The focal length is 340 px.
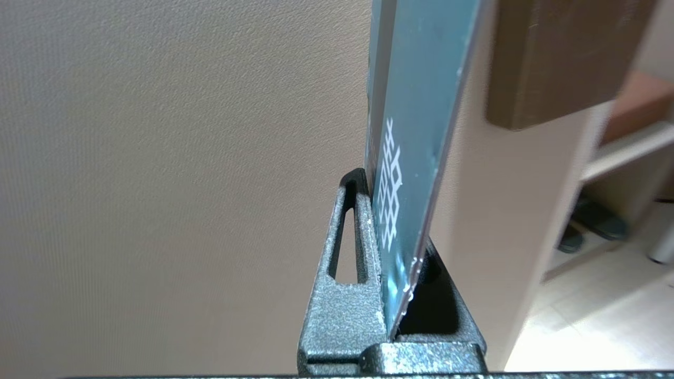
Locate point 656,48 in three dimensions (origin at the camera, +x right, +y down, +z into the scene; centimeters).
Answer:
(67.6, -31.4, 71.8)

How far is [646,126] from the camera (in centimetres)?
80.0

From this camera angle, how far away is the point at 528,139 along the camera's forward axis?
23.2cm

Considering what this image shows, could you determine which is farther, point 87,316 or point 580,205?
point 580,205

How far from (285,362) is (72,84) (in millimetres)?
268

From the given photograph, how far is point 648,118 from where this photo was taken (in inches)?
30.94

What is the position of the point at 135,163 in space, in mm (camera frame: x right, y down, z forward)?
(-90, -14, 152)

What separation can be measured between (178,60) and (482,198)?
21.6cm

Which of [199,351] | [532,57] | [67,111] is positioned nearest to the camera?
[67,111]

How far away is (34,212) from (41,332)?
0.289 ft

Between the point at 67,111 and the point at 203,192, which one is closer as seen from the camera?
the point at 67,111

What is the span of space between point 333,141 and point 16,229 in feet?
0.49

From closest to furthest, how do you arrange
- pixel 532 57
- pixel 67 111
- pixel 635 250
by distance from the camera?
pixel 67 111
pixel 532 57
pixel 635 250

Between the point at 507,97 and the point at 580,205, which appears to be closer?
the point at 507,97

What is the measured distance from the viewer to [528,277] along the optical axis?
36.2cm

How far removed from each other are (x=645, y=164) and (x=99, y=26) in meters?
1.12

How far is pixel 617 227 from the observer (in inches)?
39.69

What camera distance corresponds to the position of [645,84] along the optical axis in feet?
2.50

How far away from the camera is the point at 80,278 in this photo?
17.9 centimetres

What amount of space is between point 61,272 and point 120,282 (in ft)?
0.09

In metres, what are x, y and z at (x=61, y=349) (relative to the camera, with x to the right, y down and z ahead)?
(-0.166, 0.092, 0.205)

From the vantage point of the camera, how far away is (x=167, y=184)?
163 mm

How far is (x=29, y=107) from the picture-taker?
4.94 inches
